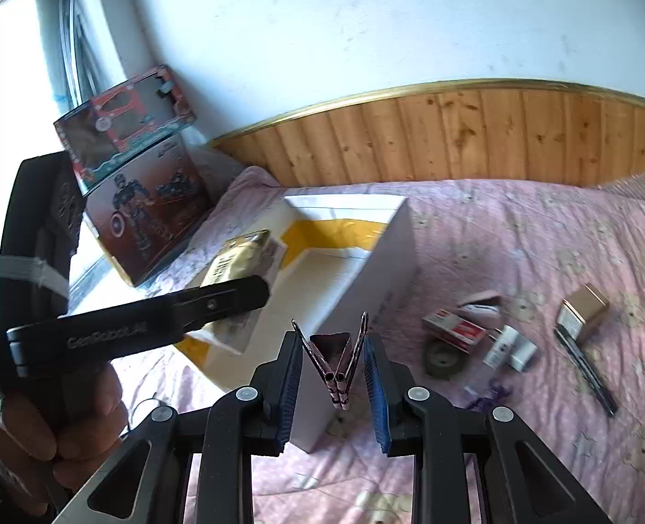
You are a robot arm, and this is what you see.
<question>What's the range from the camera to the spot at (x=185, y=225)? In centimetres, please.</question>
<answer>91.2 centimetres</answer>
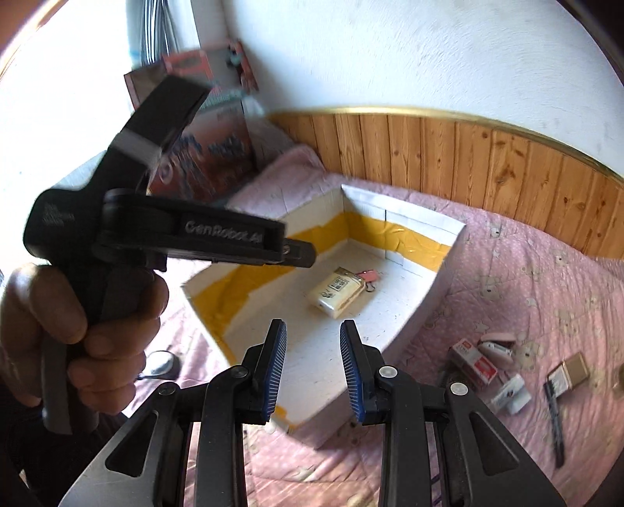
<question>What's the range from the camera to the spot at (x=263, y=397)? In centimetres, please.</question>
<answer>6.9 centimetres</answer>
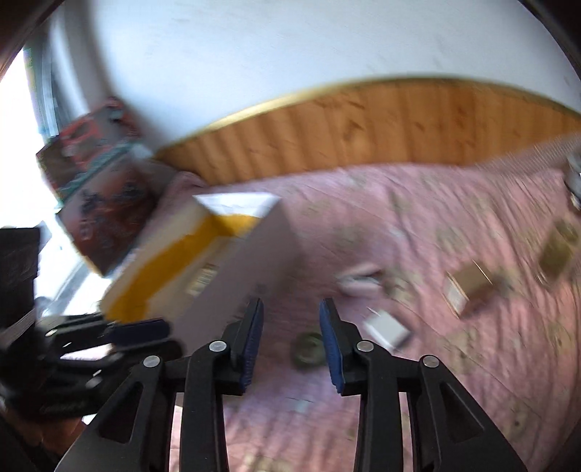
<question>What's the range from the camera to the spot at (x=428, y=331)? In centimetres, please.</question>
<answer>20.8 centimetres</answer>
